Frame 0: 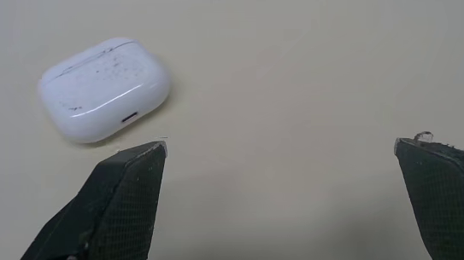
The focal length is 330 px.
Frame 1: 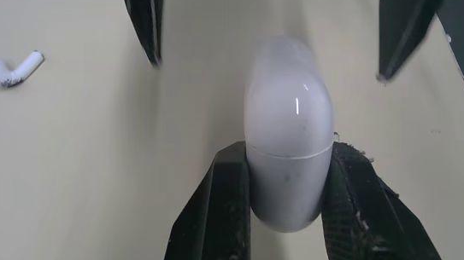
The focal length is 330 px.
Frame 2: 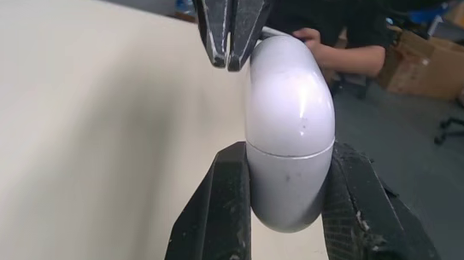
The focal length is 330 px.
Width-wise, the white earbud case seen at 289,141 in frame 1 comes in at 20 millimeters.
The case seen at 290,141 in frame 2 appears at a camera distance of 69 millimeters.
